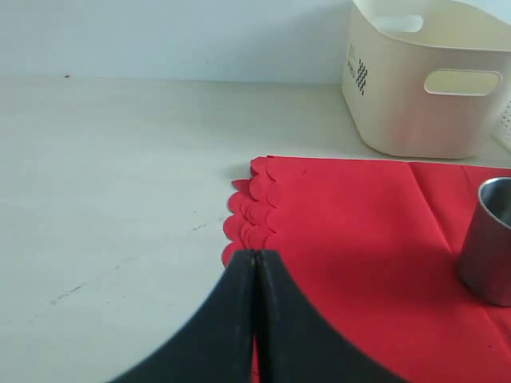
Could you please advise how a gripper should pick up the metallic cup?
Grip it gently around its sides and lift it straight up, keeping it upright in case there is anything inside.
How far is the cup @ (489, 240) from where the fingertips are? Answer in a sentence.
It measures 231 millimetres.
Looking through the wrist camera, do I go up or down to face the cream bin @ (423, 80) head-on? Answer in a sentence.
Nudge it up.
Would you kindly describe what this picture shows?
A dark gripper points over a pale tabletop holding a red cloth with a scalloped edge, a metallic cup at the right and a cream plastic container behind.
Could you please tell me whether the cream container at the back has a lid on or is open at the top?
The cream container is open at the top, with no lid on it.
